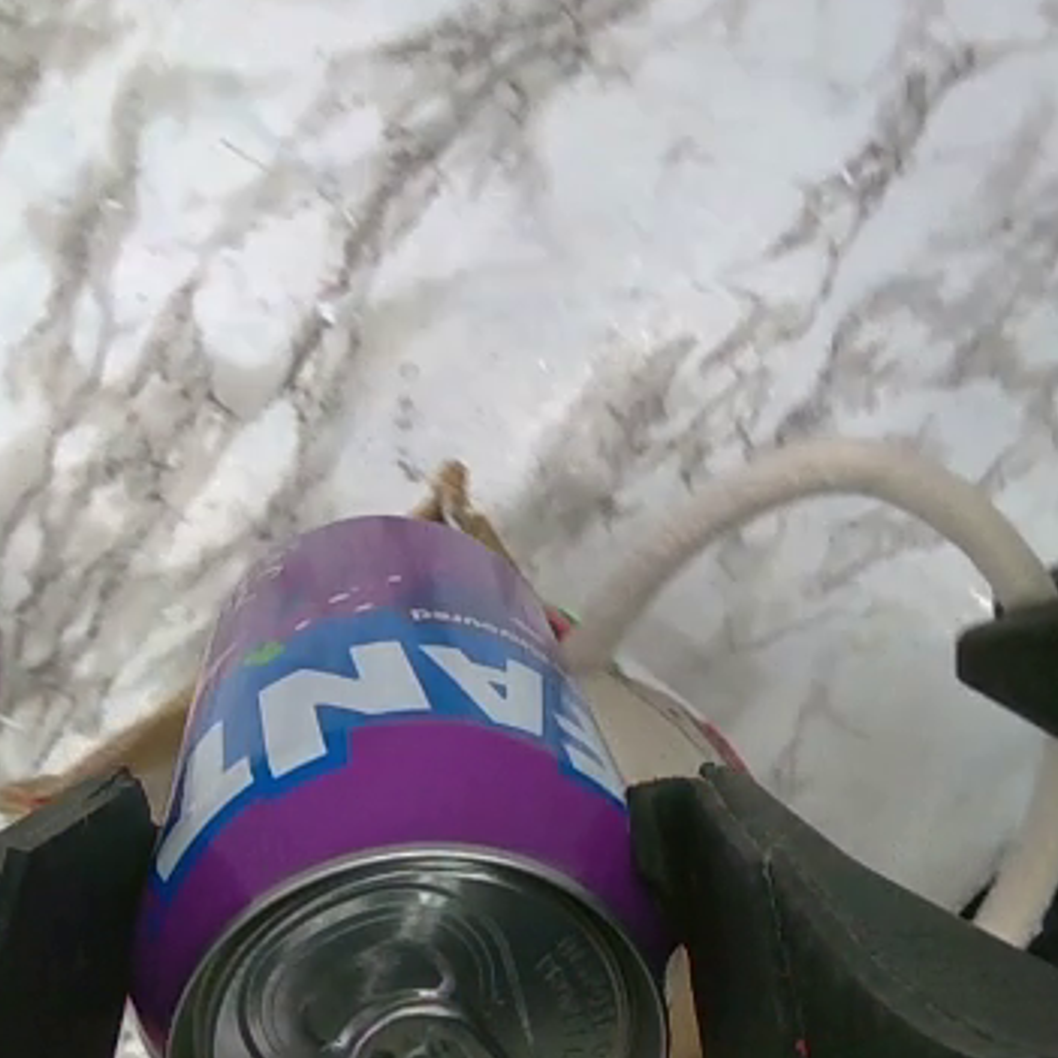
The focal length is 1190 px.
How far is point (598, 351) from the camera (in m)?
0.422
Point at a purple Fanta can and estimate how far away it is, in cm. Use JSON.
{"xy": [405, 938], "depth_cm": 12.1}
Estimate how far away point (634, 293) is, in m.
0.421
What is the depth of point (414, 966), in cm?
12.2
